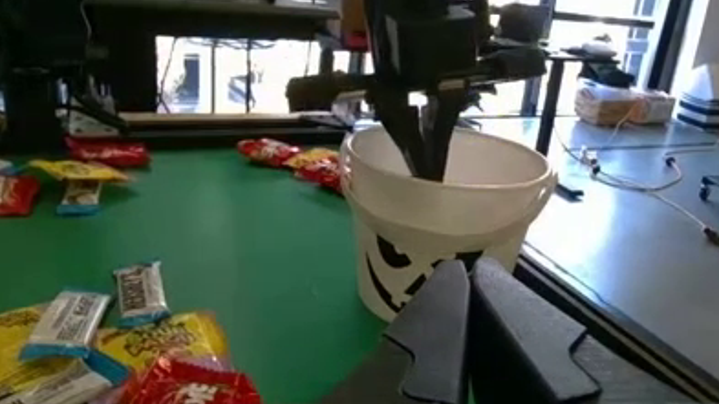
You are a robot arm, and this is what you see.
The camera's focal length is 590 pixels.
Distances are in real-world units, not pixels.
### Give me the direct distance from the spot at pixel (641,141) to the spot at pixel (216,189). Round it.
433 centimetres

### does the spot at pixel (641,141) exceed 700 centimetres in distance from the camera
No

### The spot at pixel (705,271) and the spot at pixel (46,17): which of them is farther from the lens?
The spot at pixel (705,271)

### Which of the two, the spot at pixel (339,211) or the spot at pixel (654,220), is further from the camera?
The spot at pixel (654,220)

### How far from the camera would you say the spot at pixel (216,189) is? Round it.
63 centimetres

